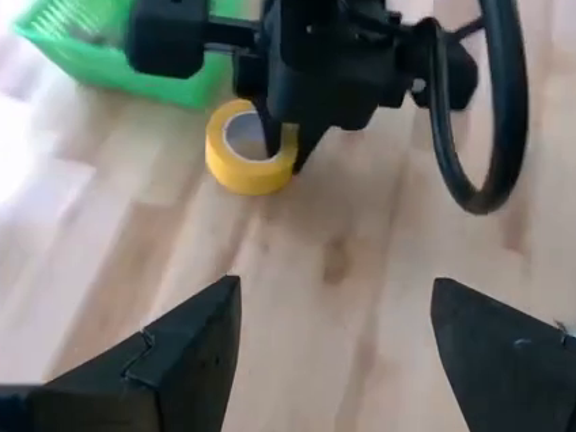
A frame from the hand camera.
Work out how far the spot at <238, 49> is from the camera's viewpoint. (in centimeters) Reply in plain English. The depth of the spot at <238, 49> is 24.5 centimetres.
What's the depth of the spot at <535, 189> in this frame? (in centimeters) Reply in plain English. The picture puts the spot at <535, 189> at a depth of 30.1 centimetres.
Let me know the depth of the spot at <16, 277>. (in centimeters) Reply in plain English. In camera coordinates, the spot at <16, 277> has a depth of 30.1 centimetres.
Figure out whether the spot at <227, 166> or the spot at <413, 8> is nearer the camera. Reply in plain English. Between the spot at <413, 8> and the spot at <227, 166>, the one more in the foreground is the spot at <227, 166>.
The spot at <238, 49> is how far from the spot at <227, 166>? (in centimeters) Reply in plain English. The 3D distance between the spot at <227, 166> and the spot at <238, 49> comes to 7.4 centimetres.
